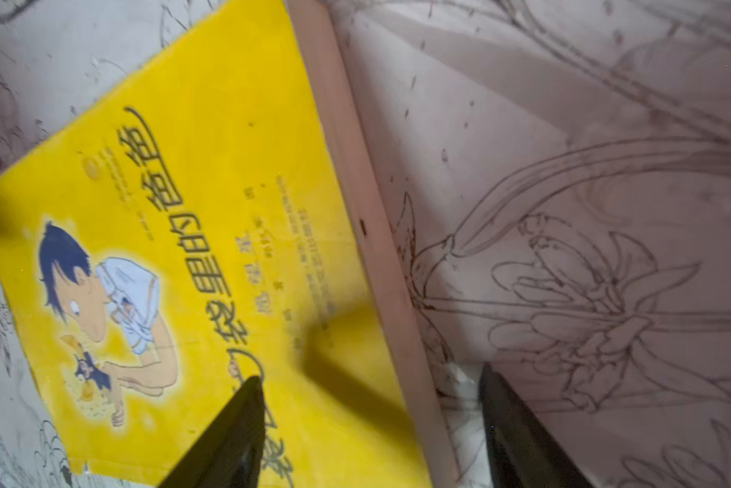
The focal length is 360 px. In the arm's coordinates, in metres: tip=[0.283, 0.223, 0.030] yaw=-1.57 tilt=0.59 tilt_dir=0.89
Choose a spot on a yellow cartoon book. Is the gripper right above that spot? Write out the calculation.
Yellow cartoon book: at (188, 233)
Where the gripper would land: (368, 395)
Error right in the image ≈ -0.065 m
Error up in the image ≈ 0.036 m
Image right, in the arm's axes = (cos(yaw), sin(yaw)) = (cos(-1.57), sin(-1.57)) = (0.001, -1.000)
Image up, in the arm's axes = (-sin(yaw), cos(yaw)) = (1.000, 0.001)
Move = error right × image right + error up × image up = -0.065 × (0.001, -1.000) + 0.036 × (1.000, 0.001) = (0.036, 0.065) m
Goal = tip + move = (0.283, 0.223) + (0.036, 0.065) = (0.319, 0.288) m
Length of the move = √(0.036² + 0.065²) = 0.074 m
Lined up (within 0.02 m)? 0.074 ≥ 0.02, so no
